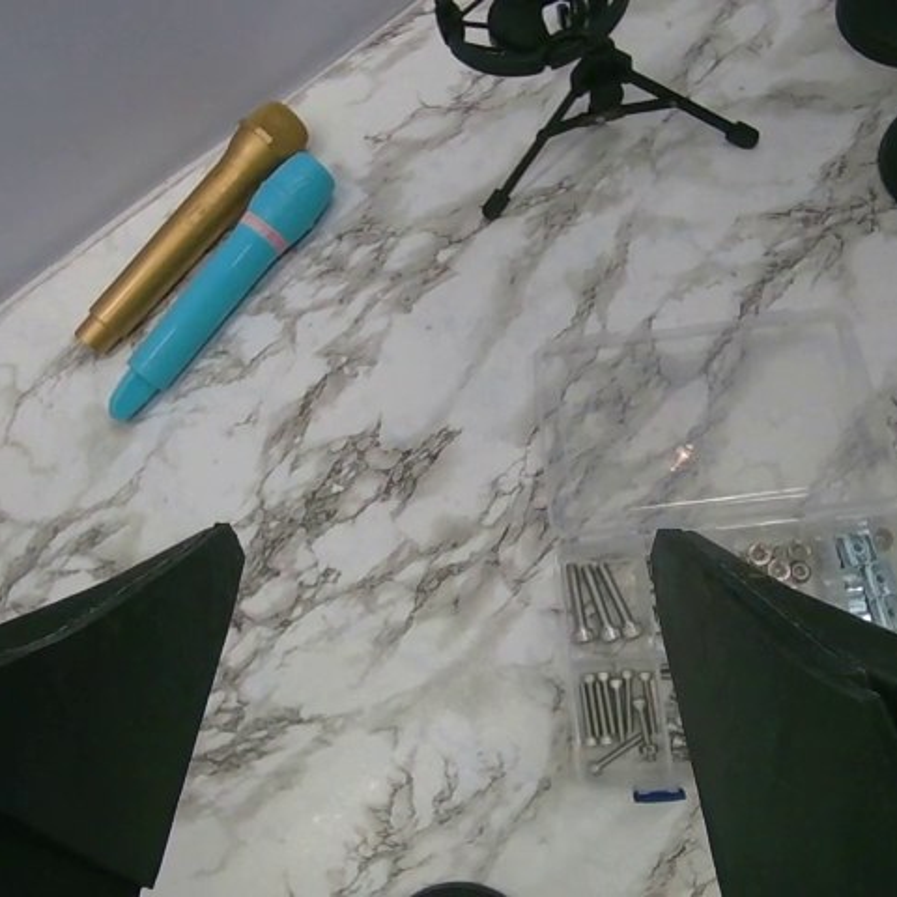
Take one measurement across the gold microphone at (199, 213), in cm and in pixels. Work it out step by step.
Actual size: about 23.0 cm
Edges: (83, 340), (293, 112)
Size in pixels = sqrt((293 - 83)^2 + (340 - 112)^2) = 310 px
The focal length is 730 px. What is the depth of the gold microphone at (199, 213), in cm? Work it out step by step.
Depth = focal length * actual size / size in pixels = 730 * 23.0 / 310 = 54.2 cm
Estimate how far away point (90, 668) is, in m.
0.09
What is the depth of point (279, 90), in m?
0.61
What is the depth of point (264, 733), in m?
0.45
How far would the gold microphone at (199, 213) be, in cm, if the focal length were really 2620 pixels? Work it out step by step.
Depth = focal length * actual size / size in pixels = 2620 * 23.0 / 310 = 194.4 cm
